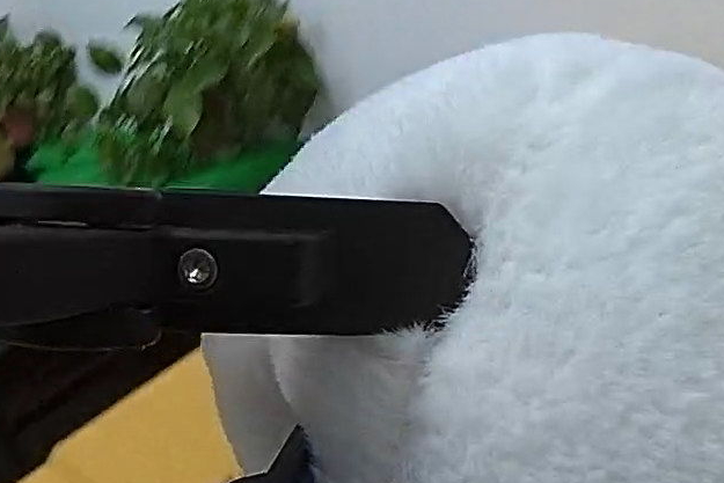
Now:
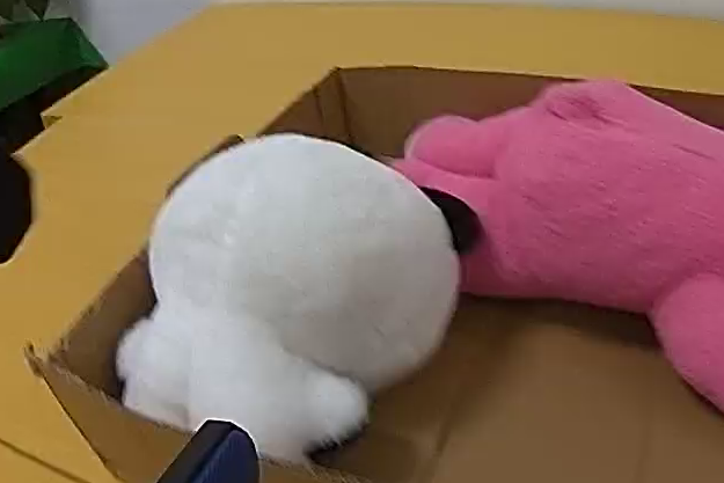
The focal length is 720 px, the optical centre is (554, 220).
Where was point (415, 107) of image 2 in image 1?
out of view
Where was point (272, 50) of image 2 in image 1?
hidden
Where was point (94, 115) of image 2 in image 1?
hidden
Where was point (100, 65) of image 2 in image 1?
hidden
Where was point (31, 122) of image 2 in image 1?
hidden
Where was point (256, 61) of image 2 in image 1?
hidden
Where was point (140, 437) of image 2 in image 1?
out of view
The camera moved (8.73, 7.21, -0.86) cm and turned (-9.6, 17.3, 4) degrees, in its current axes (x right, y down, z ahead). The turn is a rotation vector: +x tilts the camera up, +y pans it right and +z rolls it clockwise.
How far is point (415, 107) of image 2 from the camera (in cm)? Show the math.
In image 1: out of view, so can't triangulate
Depth by eye: about 53.3 cm
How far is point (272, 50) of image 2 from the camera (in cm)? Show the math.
In image 1: hidden, so can't triangulate
Depth by eye: about 82.2 cm
